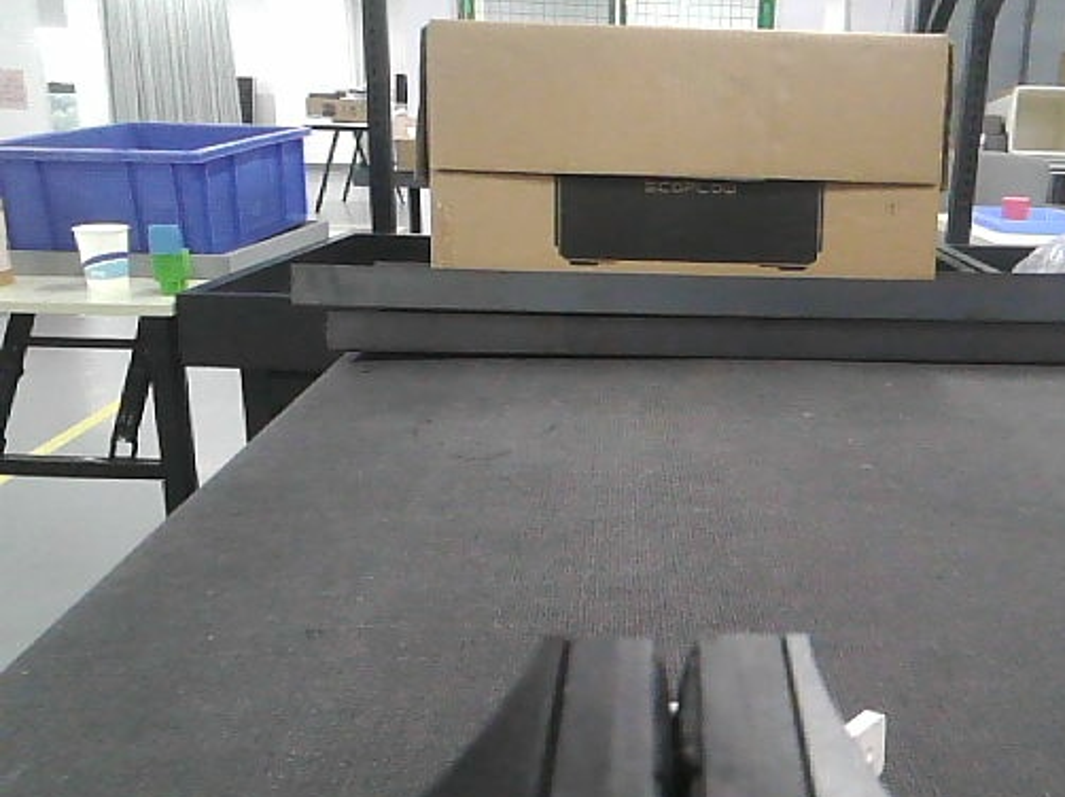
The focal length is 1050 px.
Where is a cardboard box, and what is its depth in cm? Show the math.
Location: (605, 147)
Edges: (426, 143), (941, 158)
Size in the image = sqrt((941 - 426)^2 + (158 - 143)^2) = 515 px
Physical size: about 45.0 cm
Distance from the camera = focal length * physical size / size in the image = 1050 * 45.0 / 515 = 91.7 cm
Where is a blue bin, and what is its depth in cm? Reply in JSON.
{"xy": [228, 183], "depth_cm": 140.9}
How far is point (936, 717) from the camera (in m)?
0.42
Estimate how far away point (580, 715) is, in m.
0.09
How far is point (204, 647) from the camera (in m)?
0.46
